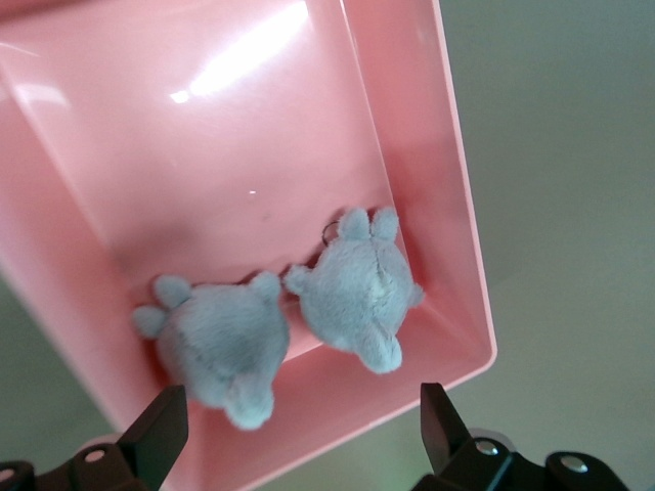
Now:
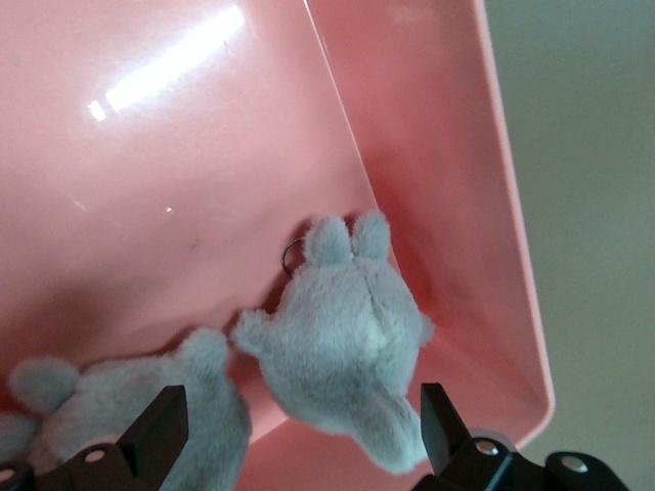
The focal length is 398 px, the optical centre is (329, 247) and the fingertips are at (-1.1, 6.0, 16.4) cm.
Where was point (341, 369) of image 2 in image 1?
[352, 305]
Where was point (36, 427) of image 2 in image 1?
[166, 314]
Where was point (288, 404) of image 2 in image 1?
[315, 326]
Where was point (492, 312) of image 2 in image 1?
[460, 285]
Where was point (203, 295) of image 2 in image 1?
[267, 251]
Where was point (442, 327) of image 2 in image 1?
[430, 297]
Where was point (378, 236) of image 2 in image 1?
[389, 225]
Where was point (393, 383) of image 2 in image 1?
[385, 320]
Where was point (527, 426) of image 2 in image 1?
[477, 365]
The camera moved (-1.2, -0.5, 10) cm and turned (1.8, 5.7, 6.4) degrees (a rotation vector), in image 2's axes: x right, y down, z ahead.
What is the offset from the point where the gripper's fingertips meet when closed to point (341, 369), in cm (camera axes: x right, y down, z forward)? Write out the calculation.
Match in image 1: (352, 305)
Lens distortion: small
With the camera's turn undone = (352, 305) rotated by (-1.8, -5.7, -6.4) degrees = (320, 317)
Shift in y = 317 - 369 = -52 px
Pixels from centre = 317 - 247 = 70 px
Depth = (focal length * move down - pixels from centre * move ahead) / shift = (398 * (-0.5) - 70 * 10) / (-52) = (-199 - 700) / (-52) = -899 / (-52) = 17.3 cm
Right of the camera = (x - centre x) * depth / focal length = (341 - 329) * 17.3 / 398 = 0.5 cm
Down from the camera = (y - centre y) * depth / focal length = (369 - 247) * 17.3 / 398 = 5.3 cm
From the fingertips = (right, down, depth) - fingertips = (0.5, 5.3, 17.3) - (-1.1, 6.0, 16.4) = (1.6, -0.7, 0.9) cm
Between the fingers? maybe
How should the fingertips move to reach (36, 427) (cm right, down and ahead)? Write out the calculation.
Match in image 1: (166, 314)
Lens distortion: small
With the camera's turn undone = (166, 314) rotated by (-1.8, -5.7, -6.4) degrees = (126, 351)
Shift in x = 126 - 36 = 90 px
Pixels from centre = 126 - 329 = -203 px
Depth = (focal length * move right - pixels from centre * move ahead) / shift = (398 * (-1.2) - (-203) * 10) / 90 = (-477.6 - (-2030)) / 90 = 1552.4 / 90 = 17.2 cm
Right of the camera ~ -12.9 cm
Down from the camera ~ 7.9 cm
From the fingertips = (right, down, depth) - fingertips = (-12.9, 7.9, 17.2) - (-1.1, 6.0, 16.4) = (-11.8, 1.9, 0.8) cm
Between the fingers? no
